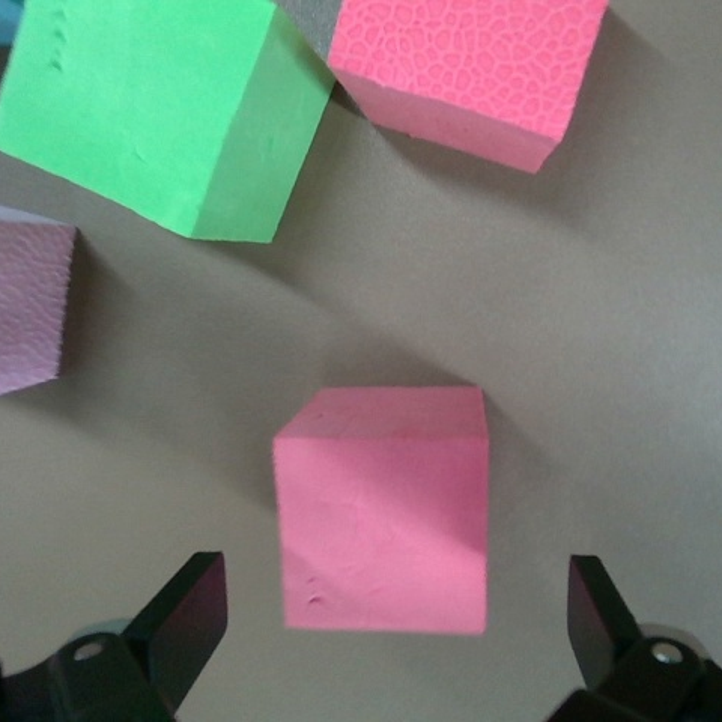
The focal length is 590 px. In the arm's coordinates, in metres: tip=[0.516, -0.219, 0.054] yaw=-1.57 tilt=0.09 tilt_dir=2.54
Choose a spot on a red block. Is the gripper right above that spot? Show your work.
Red block: pixel (384, 509)
Going straight down, the gripper lands at: (397, 585)
Error right in the image ≈ -0.003 m
Error up in the image ≈ 0.023 m
Image right, in the arm's axes = (cos(yaw), sin(yaw)) = (cos(-1.57), sin(-1.57)) = (0.001, -1.000)
Image up, in the arm's axes = (-sin(yaw), cos(yaw)) = (1.000, 0.001)
Move = error right × image right + error up × image up = -0.003 × (0.001, -1.000) + 0.023 × (1.000, 0.001) = (0.023, 0.003) m
Goal = tip + move = (0.516, -0.219) + (0.023, 0.003) = (0.539, -0.216) m
Distance to move = √(0.023² + 0.003²) = 0.023 m
Lined up (within 0.02 m)? 0.023 ≥ 0.02, so no
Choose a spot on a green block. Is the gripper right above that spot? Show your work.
Green block: pixel (145, 113)
Going straight down, the gripper lands at: (397, 585)
Error right in the image ≈ -0.061 m
Error up in the image ≈ 0.129 m
Image right, in the arm's axes = (cos(yaw), sin(yaw)) = (cos(-1.57), sin(-1.57)) = (0.001, -1.000)
Image up, in the arm's axes = (-sin(yaw), cos(yaw)) = (1.000, 0.001)
Move = error right × image right + error up × image up = -0.061 × (0.001, -1.000) + 0.129 × (1.000, 0.001) = (0.129, 0.061) m
Goal = tip + move = (0.516, -0.219) + (0.129, 0.061) = (0.645, -0.158) m
Distance to move = √(0.129² + 0.061²) = 0.143 m
Lined up (within 0.02 m)? 0.143 ≥ 0.02, so no
